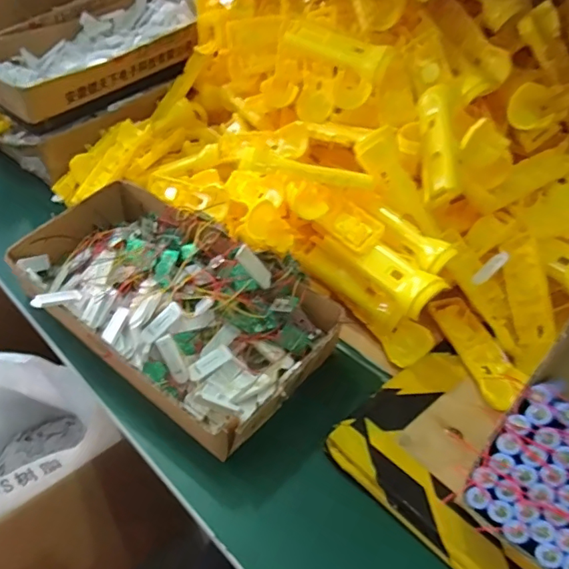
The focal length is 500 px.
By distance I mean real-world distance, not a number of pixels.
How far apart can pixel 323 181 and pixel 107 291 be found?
0.30 m

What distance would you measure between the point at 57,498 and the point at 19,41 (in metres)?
0.80

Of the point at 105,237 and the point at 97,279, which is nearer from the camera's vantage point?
the point at 97,279

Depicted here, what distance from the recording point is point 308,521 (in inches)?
19.14

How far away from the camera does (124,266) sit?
646mm

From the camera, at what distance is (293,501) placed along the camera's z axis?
0.50 meters

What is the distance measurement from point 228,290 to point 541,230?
359mm

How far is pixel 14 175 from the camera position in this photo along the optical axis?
96.5cm

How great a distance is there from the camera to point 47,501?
0.68 m

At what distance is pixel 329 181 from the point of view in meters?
0.65

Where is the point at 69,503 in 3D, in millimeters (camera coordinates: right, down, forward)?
(-343, 347, 701)

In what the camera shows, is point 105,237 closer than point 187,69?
Yes

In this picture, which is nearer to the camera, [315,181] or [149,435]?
[149,435]

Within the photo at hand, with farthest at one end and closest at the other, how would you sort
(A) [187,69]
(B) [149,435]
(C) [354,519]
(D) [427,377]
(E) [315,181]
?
(A) [187,69] → (E) [315,181] → (D) [427,377] → (B) [149,435] → (C) [354,519]

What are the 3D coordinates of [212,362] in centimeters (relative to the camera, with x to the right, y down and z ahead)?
(-8.5, 9.3, 56.7)

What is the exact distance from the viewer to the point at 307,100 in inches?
30.63

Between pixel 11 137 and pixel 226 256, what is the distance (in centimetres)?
50.1

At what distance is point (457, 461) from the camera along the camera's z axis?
517 mm

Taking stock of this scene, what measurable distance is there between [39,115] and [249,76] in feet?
1.10

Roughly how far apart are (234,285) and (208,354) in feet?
0.31

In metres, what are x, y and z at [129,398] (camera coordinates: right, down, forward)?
(-0.187, 0.136, 0.560)

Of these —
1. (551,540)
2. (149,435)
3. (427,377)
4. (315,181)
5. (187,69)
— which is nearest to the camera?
(551,540)

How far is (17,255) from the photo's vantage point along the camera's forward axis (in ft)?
2.12
